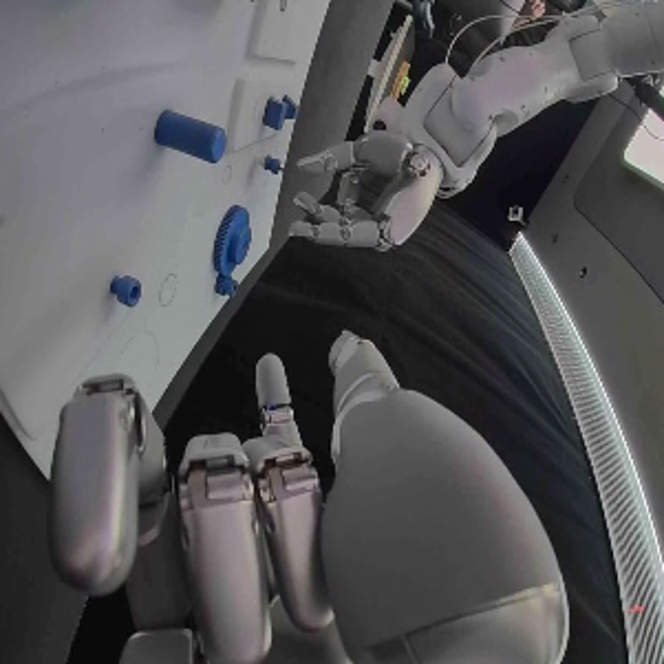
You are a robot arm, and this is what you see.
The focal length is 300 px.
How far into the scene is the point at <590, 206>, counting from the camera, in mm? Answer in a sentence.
Relative to the camera, the point at <590, 206> sits at a depth of 2174 mm.

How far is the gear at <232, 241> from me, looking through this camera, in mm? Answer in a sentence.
The camera is separated from the gear at <232, 241> by 304 mm.

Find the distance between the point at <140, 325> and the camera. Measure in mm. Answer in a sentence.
The distance between the camera and the point at <140, 325> comes out to 204 mm.

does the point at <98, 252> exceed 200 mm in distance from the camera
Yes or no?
No.

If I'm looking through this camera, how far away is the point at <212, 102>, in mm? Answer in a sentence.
As far as I can tell, the point at <212, 102> is 193 mm from the camera.

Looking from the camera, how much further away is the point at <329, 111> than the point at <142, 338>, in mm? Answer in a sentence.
Behind the point at <142, 338>, at a greater camera distance, sits the point at <329, 111>, by 347 mm.

